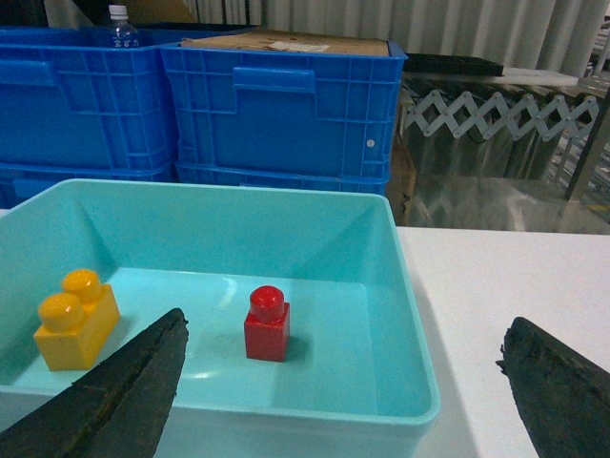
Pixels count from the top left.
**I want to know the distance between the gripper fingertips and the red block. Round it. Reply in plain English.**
The red block is located 20 centimeters from the end effector's fingertips.

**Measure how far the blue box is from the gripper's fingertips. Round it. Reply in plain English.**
Right now, the blue box is 13 centimeters from the gripper tips.

